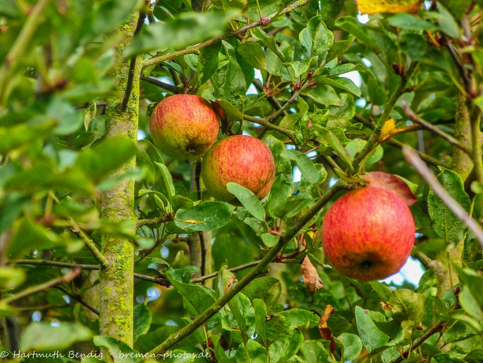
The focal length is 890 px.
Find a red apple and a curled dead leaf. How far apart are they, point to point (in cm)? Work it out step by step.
Red apple: pixel (368, 234), depth: about 70.6 cm
Curled dead leaf: pixel (391, 185), depth: about 77.9 cm
Offset in the image plane: about 4.9 cm
Depth offset = 77.9 - 70.6 = 7.3 cm
Distance = sqrt(offset in the image plane^2 + depth offset^2) = sqrt(4.9^2 + 7.3^2) = 8.8 cm
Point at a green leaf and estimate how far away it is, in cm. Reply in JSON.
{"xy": [180, 32], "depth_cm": 52.3}
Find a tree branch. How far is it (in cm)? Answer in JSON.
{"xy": [249, 275], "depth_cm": 67.8}
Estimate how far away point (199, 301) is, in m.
0.81
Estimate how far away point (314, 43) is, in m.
0.89
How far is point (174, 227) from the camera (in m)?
0.84
